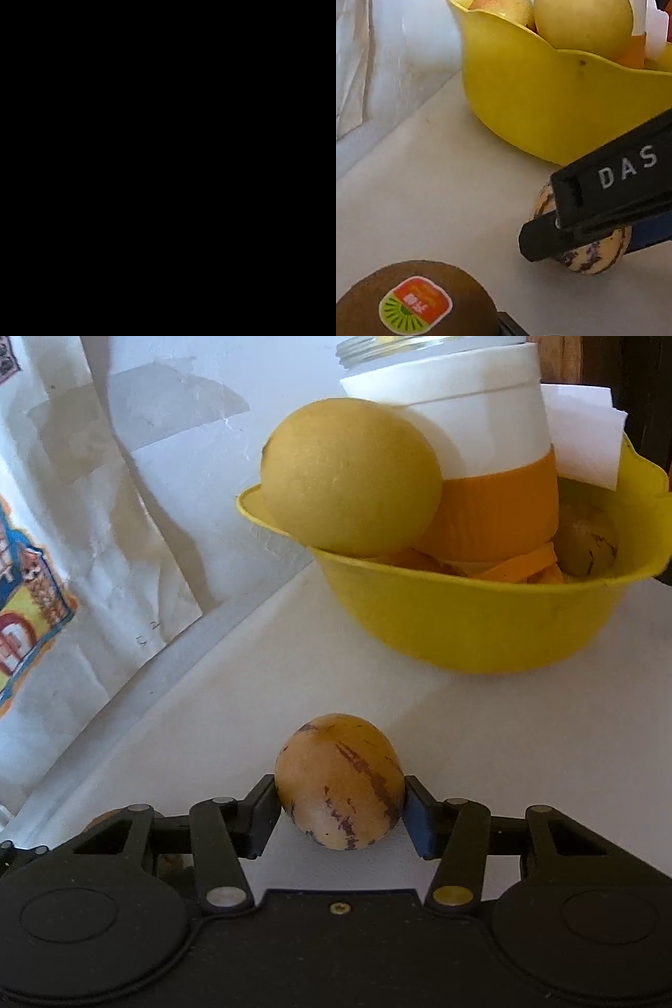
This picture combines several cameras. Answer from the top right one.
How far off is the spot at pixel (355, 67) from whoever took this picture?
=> It's about 21.3 cm away.
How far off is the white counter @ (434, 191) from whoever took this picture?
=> It's about 24.4 cm away.
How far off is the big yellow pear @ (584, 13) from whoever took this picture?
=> It's about 20.4 cm away.
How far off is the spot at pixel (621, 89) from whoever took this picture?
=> It's about 22.9 cm away.
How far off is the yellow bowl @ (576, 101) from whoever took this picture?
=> It's about 24.1 cm away.
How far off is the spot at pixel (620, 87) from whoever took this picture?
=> It's about 22.8 cm away.
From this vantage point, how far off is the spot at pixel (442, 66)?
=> The camera is 34.9 cm from the spot at pixel (442, 66).
